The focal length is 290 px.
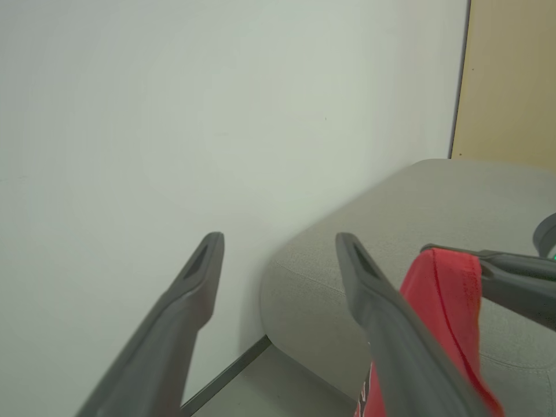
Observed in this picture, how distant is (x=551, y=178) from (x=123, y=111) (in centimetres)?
130.4

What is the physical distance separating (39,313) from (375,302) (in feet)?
1.701

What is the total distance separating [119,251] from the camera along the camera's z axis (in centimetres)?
47.8

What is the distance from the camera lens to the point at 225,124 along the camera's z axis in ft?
1.850

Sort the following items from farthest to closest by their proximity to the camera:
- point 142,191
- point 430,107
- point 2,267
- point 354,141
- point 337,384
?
point 430,107
point 354,141
point 337,384
point 142,191
point 2,267

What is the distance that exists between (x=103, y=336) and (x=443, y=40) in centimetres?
169.9

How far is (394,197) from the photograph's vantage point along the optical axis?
88.7 cm

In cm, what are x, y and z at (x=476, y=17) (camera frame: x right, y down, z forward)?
(103.1, -99.4, 137.4)

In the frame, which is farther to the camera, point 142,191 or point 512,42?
point 512,42

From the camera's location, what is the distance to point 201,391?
68.7cm

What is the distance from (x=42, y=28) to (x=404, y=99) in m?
1.139

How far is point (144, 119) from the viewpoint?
0.458 m

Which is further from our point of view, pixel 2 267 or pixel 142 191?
pixel 142 191

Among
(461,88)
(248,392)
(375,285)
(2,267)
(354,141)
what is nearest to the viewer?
(375,285)

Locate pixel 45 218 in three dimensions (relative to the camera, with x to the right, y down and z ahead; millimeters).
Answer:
(-324, 14, 397)

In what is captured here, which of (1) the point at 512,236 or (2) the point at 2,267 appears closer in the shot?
(2) the point at 2,267

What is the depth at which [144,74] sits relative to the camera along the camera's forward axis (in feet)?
1.449

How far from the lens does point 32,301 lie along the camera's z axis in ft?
1.332

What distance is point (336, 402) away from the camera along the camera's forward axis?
66.1 cm

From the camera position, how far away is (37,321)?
0.416 m

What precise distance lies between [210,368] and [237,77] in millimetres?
665

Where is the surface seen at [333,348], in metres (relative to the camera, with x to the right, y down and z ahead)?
(0.105, 0.265, 0.540)

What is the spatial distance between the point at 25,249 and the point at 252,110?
0.449 metres
